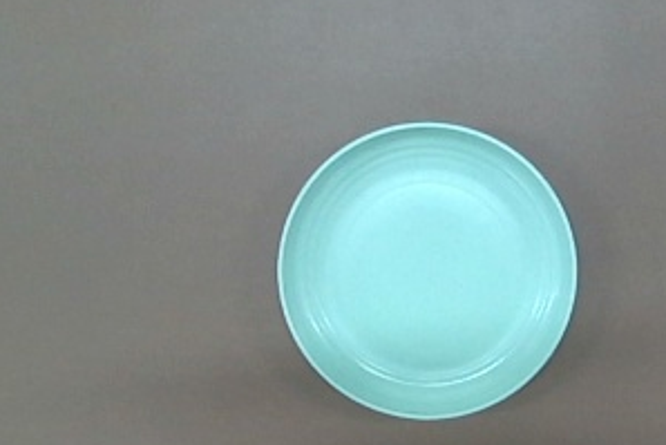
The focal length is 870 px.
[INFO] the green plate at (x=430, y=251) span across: 0.19 m
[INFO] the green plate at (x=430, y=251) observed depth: 0.58 m
